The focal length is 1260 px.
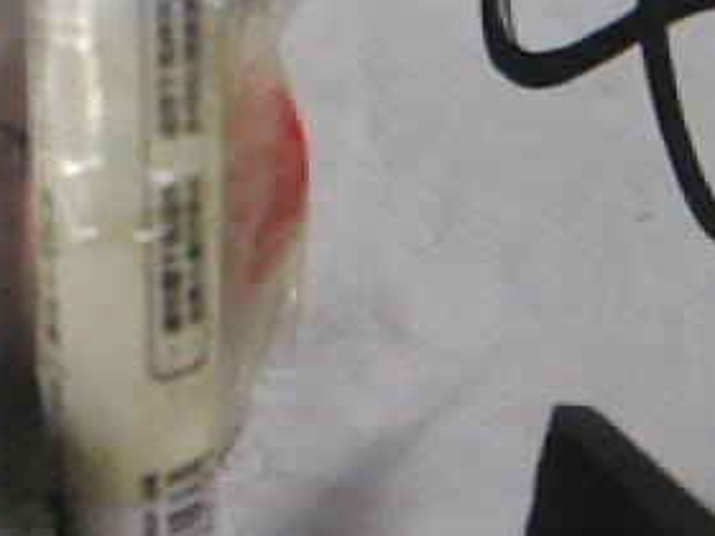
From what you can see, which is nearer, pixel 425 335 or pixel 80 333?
pixel 80 333

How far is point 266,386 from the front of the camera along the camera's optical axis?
0.147 m

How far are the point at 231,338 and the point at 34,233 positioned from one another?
22 mm

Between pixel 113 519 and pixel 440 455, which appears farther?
pixel 440 455

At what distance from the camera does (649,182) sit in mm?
170

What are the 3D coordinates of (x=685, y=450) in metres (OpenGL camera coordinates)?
(0.047, -0.026, -0.191)

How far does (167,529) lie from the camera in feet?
0.375

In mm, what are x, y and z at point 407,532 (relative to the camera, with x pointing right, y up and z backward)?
(6, -33, -166)

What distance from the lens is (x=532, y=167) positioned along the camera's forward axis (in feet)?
0.517

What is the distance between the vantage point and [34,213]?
0.106m

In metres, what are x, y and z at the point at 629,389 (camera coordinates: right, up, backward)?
(0.037, -0.016, -0.180)

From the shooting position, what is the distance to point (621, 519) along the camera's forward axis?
0.333 ft

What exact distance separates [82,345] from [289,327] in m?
0.042

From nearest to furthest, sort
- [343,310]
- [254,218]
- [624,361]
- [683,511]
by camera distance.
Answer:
1. [683,511]
2. [254,218]
3. [343,310]
4. [624,361]

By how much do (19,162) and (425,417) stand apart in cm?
6.5

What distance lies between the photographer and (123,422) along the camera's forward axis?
0.109 m

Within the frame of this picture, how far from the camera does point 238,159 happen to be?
4.86 inches

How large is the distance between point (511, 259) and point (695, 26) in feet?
0.127

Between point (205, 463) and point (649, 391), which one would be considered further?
point (649, 391)

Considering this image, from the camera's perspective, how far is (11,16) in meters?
0.115

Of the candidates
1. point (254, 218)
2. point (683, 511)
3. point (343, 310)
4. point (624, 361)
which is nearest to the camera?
point (683, 511)

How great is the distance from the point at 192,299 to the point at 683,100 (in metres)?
0.086

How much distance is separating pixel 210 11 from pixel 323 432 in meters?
0.067
